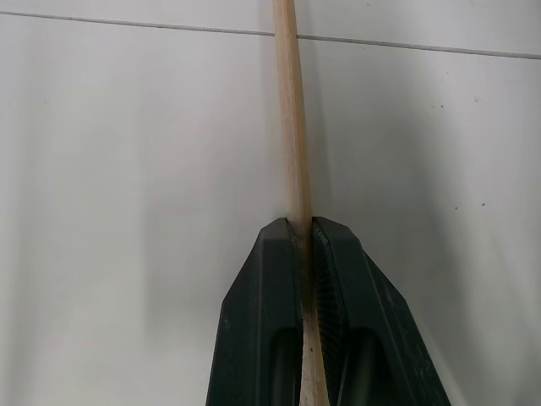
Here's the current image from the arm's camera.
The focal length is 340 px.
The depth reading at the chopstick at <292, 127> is 4.1 inches.
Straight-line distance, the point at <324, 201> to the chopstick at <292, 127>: 1.0 inches.
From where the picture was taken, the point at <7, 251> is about 3.8 inches away.
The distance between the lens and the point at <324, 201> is 4.0 inches.
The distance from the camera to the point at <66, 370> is 3.5 inches.
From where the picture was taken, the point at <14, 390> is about 3.4 inches away.
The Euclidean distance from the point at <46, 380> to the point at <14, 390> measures 0.3 inches.
